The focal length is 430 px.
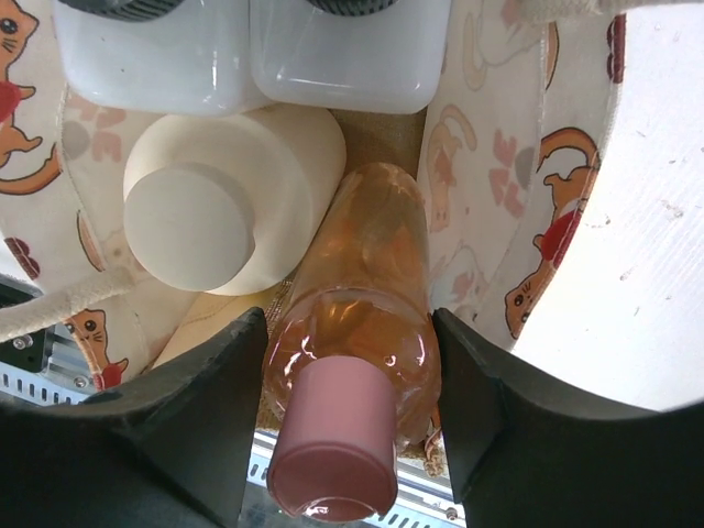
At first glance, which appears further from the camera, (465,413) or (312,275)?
(312,275)

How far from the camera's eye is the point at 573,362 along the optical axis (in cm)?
31.4

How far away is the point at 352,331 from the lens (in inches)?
4.53

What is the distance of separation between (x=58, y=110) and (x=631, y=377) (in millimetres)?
378

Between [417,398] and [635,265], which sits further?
[635,265]

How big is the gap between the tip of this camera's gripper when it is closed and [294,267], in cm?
2.9

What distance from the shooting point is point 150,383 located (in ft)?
0.272

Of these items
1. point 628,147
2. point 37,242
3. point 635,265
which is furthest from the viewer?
point 635,265

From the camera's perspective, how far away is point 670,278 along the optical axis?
0.281 metres

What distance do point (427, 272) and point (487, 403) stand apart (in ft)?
0.254

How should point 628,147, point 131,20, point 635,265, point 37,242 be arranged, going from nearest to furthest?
point 131,20, point 37,242, point 628,147, point 635,265

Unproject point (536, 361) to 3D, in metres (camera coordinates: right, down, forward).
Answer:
(0.135, 0.070, 0.316)

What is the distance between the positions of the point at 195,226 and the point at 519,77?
113 mm

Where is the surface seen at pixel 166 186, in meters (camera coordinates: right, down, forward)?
(-0.054, -0.023, 0.123)

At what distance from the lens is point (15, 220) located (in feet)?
0.471

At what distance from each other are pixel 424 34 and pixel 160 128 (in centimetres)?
9.2

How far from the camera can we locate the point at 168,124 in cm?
13.9

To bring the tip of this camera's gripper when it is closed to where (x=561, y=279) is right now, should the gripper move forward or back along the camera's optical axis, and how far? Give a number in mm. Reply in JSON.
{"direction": "forward", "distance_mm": 139}

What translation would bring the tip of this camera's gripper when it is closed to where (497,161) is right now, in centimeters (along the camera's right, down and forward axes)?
(5.5, -5.7, 1.0)

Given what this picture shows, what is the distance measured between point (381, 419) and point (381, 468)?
0.036 feet

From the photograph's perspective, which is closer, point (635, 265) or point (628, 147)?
point (628, 147)

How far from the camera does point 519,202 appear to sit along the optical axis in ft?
0.478

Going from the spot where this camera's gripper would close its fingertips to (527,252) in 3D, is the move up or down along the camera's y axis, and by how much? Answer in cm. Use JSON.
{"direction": "up", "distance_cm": 2.2}

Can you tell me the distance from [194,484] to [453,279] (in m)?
0.139

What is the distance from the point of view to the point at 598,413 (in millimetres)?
62

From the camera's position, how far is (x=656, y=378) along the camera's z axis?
31.4 centimetres

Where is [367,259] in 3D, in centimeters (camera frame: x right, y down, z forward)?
(0.5, -0.3, 13.9)
